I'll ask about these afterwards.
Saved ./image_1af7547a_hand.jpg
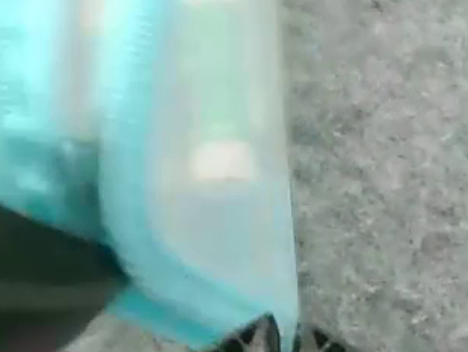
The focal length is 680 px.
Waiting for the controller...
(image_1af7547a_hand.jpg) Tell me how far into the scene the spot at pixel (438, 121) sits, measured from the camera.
248 millimeters

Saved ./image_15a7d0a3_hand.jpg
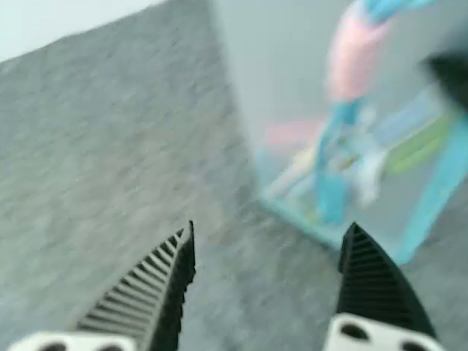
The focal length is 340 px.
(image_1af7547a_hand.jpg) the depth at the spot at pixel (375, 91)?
252 millimeters

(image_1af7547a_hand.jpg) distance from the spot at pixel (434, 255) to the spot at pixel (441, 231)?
10 millimeters

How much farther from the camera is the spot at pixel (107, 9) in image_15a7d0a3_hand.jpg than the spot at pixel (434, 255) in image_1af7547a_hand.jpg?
144 millimeters

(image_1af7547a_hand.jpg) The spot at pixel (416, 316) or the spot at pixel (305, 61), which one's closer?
The spot at pixel (416, 316)

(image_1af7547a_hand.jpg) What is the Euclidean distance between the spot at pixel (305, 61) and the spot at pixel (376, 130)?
37 millimeters

